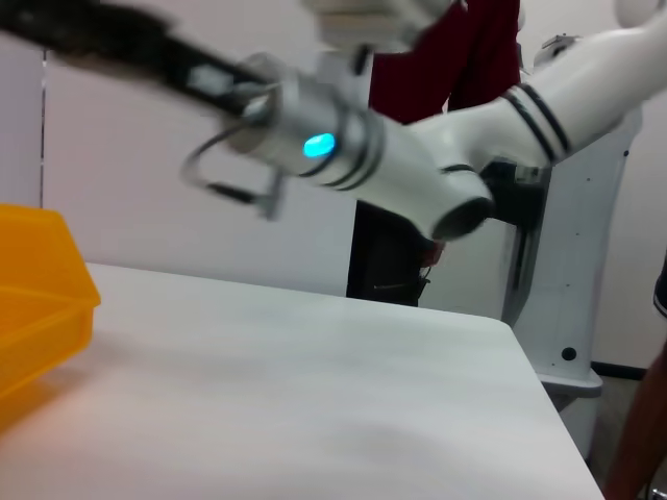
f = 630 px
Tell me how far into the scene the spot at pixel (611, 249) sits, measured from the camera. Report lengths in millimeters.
Maybe 2523 millimeters.
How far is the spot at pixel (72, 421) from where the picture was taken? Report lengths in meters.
It's about 0.410 meters away.
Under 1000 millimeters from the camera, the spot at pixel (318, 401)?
Yes
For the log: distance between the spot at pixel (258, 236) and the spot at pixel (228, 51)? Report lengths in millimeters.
About 225 millimeters, straight-line.
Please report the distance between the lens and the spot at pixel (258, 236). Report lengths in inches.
It's roughly 31.3 inches from the lens.
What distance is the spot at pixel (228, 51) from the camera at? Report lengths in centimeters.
Estimated at 76.0 centimeters.
